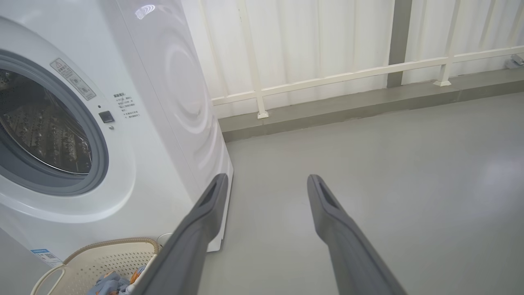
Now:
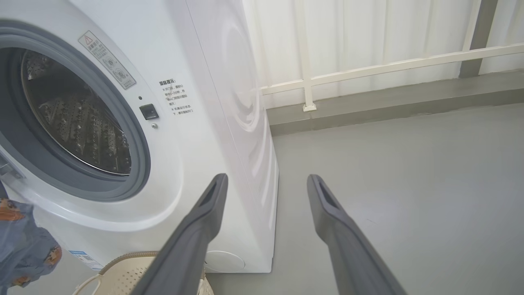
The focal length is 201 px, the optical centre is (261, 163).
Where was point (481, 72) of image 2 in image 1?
[403, 82]
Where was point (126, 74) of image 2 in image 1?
[88, 89]
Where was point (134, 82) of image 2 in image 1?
[94, 95]
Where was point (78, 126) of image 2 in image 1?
[39, 134]
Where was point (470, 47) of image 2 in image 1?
[389, 63]
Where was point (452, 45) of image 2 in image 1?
[378, 61]
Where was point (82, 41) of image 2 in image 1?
[53, 65]
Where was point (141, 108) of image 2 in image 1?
[100, 114]
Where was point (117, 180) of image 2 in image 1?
[77, 179]
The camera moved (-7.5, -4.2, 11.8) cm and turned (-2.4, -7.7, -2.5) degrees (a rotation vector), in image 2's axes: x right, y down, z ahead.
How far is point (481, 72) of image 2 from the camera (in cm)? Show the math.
In image 1: (403, 82)
Lens distortion: too large to triangulate
Depth by eye ~ 104.5 cm
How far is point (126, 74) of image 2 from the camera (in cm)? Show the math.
In image 1: (88, 89)
Lens distortion: small
With the camera's turn undone = (88, 89) rotated by (2.4, 7.7, 2.5) degrees = (131, 81)
Parallax in y = 81 - 74 = 7 px, too small to triangulate
Depth by eye ~ 27.0 cm
